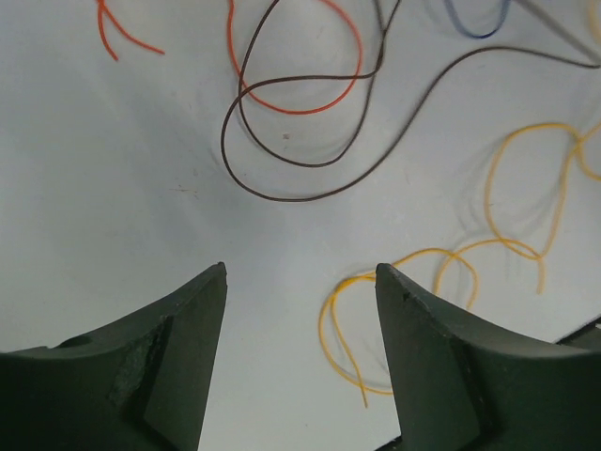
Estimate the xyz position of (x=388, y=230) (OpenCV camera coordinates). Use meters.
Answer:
(0.056, 0.001, 0.244)

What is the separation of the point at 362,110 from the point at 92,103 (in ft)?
0.50

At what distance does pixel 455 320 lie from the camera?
89 mm

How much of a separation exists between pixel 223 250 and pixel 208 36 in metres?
0.12

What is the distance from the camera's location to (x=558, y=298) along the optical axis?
0.28 metres

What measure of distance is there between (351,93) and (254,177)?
3.00 inches

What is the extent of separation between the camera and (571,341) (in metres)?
0.29

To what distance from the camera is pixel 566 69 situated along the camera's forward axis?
0.23m

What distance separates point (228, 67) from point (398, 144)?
0.11 m

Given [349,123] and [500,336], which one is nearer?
[500,336]

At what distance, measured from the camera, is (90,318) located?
0.772ft

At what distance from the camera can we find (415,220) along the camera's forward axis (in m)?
0.24

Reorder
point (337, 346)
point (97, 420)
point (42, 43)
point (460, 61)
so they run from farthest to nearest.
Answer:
point (337, 346) > point (460, 61) > point (42, 43) > point (97, 420)

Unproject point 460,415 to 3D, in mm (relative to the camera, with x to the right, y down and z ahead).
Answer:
(31, 36, 71)

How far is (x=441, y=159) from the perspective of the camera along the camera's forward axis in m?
0.23

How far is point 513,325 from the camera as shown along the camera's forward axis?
0.914ft

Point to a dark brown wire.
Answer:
[300,199]

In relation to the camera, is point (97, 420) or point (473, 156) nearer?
point (97, 420)
